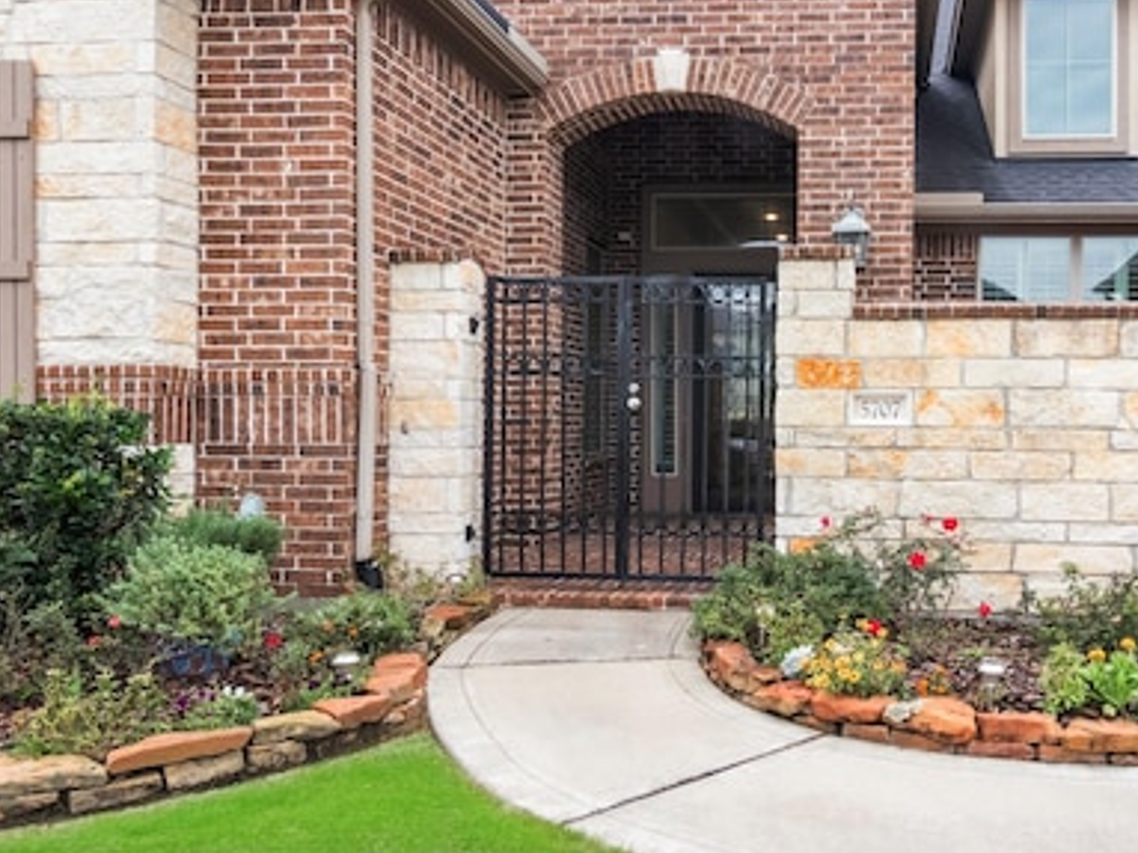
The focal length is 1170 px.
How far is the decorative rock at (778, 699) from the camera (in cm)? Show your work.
Edges: (752, 692), (808, 711)
Actual size ≈ 24.6 cm
Apparent size = sqrt((808 - 752)^2 + (711 - 692)^2) = 59 px
Distance from the camera = focal length * actual size / apparent size = 1170 * 24.6 / 59 = 487.8 cm
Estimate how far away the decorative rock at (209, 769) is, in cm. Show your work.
Edges: (164, 781), (246, 763)
Actual size ≈ 29.9 cm
Apparent size = sqrt((246 - 164)^2 + (781 - 763)^2) = 84 px
Distance from the camera = focal length * actual size / apparent size = 1170 * 29.9 / 84 = 416.5 cm
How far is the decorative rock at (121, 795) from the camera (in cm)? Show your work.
Edges: (66, 804), (163, 784)
Actual size ≈ 33.9 cm
Apparent size = sqrt((163 - 66)^2 + (804 - 784)^2) = 99 px
Distance from the camera = focal length * actual size / apparent size = 1170 * 33.9 / 99 = 400.6 cm
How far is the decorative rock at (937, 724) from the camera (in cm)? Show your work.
Edges: (906, 725), (977, 725)
Actual size ≈ 27.4 cm
Apparent size = 977 - 906 = 71 px
Distance from the camera = focal length * actual size / apparent size = 1170 * 27.4 / 71 = 451.5 cm
